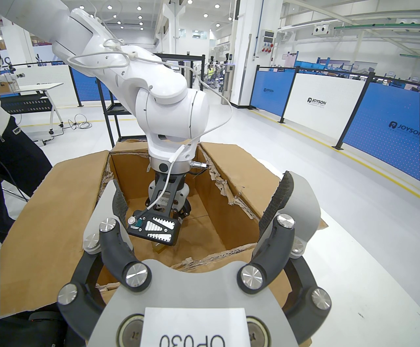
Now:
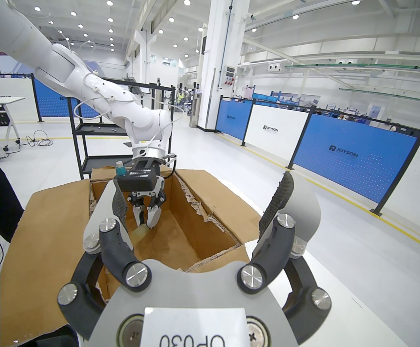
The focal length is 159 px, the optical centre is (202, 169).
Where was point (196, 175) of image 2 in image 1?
[225, 150]
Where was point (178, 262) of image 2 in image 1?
[201, 247]
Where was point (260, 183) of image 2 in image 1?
[298, 165]
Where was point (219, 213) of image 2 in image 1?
[248, 195]
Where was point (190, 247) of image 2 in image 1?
[215, 231]
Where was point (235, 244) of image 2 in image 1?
hidden
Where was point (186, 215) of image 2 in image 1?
[211, 194]
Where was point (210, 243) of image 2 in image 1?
[238, 231]
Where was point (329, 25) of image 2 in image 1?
out of view
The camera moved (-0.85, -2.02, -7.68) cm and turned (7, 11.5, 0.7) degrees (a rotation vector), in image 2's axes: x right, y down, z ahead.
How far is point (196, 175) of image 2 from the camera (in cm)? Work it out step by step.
Match in image 1: (225, 150)
Lens distortion: small
Corrected for the turn = (225, 150) rotated by (-7, -11.5, -0.7) degrees = (193, 170)
Shift in y = 170 - 175 = -5 px, too small to triangulate
Depth by eye: about 47.7 cm
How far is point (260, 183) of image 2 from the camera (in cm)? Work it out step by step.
Match in image 1: (298, 165)
Lens distortion: too large to triangulate
Depth by eye: about 224.9 cm
